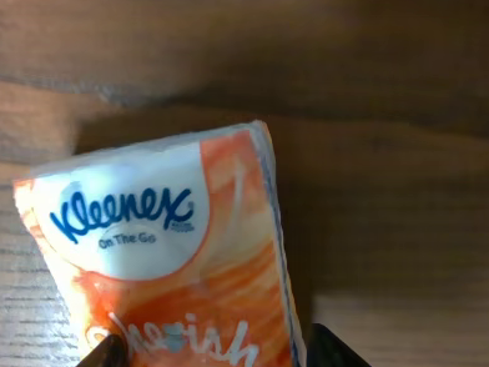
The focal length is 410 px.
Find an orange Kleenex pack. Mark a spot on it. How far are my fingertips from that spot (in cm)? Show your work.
Where the fingertips would meet: at (205, 365), depth ≈ 9.5 cm
Orange Kleenex pack: at (150, 214), depth ≈ 8.1 cm
Forward = object depth − fingertip depth = 8.1 − 9.5 = -1.4 cm
Right of the fingertips ≈ -1.1 cm
Down from the fingertips ≈ -3.5 cm
Straight-line distance = √(forward² + right² + down²) = √((-1.4)² + (-1.1)² + (-3.5)²) = 3.9 cm
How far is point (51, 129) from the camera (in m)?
0.105
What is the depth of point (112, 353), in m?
0.085
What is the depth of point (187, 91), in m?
0.101
